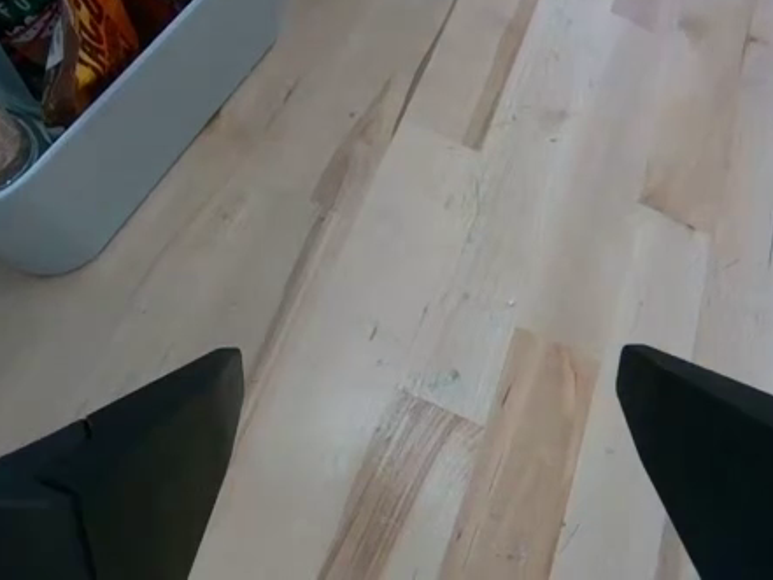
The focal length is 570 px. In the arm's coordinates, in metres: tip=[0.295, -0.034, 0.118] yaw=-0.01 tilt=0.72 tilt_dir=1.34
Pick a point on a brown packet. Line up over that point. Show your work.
Brown packet: at (93, 48)
Going straight down, the gripper lands at: (348, 428)
Error right in the image: about -0.094 m
Error up in the image: about 0.112 m
Image right, in the arm's axes = (cos(yaw), sin(yaw)) = (cos(-0.01), sin(-0.01)) = (1.000, -0.010)
Image up, in the arm's axes = (-sin(yaw), cos(yaw)) = (0.010, 1.000)
Move = error right * image right + error up * image up = -0.094 * (1.000, -0.010) + 0.112 * (0.010, 1.000) = (-0.093, 0.113) m
Target = tip + move = (0.295, -0.034) + (-0.093, 0.113) = (0.202, 0.079) m
Distance to move = sqrt((-0.093)^2 + 0.113^2) = 0.146 m
Lined up before moving (within 0.02 m)? 0.146 >= 0.02, so no
